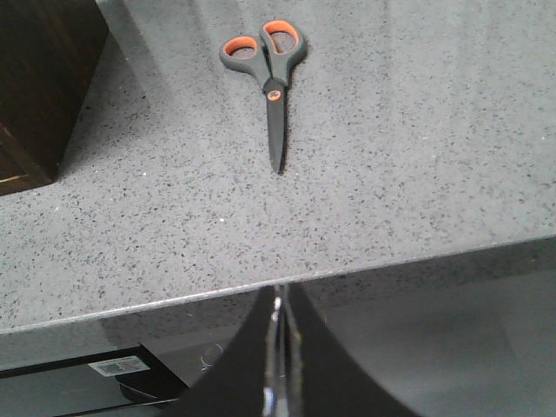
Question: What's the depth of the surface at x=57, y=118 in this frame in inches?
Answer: 14.0

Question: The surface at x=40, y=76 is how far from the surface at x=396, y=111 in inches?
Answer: 11.1

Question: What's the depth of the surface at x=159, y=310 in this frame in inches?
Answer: 9.7

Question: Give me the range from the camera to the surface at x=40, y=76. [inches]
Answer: 13.6

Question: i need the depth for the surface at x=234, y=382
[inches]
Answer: 2.8

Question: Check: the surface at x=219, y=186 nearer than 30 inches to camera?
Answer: Yes.

